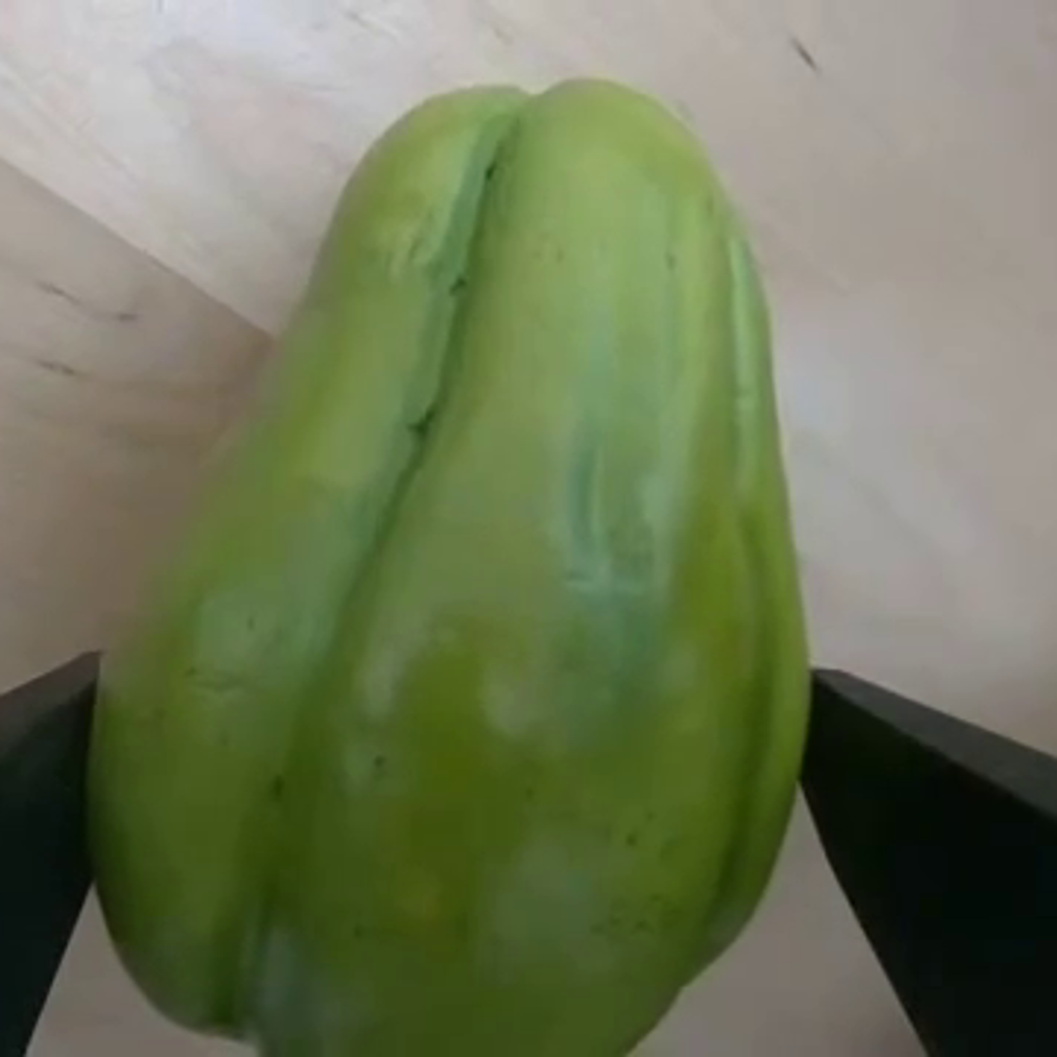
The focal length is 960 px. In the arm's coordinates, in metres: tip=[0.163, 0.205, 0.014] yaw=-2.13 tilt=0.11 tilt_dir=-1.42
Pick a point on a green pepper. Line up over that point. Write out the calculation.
Green pepper: at (450, 559)
Where the gripper would land: (482, 694)
Error right in the image: about -0.008 m
Error up in the image: about 0.024 m
Image right, in the arm's axes = (cos(yaw), sin(yaw)) = (cos(-2.13), sin(-2.13)) = (-0.531, -0.848)
Image up, in the arm's axes = (-sin(yaw), cos(yaw)) = (0.848, -0.531)
Move = error right * image right + error up * image up = -0.008 * (-0.531, -0.848) + 0.024 * (0.848, -0.531) = (0.025, -0.006) m
New position = tip + move = (0.163, 0.205) + (0.025, -0.006) = (0.188, 0.199) m
Length of the move = sqrt(0.025^2 + (-0.006)^2) = 0.026 m
Already lined up (within 0.02 m)? 0.026 >= 0.02, so no
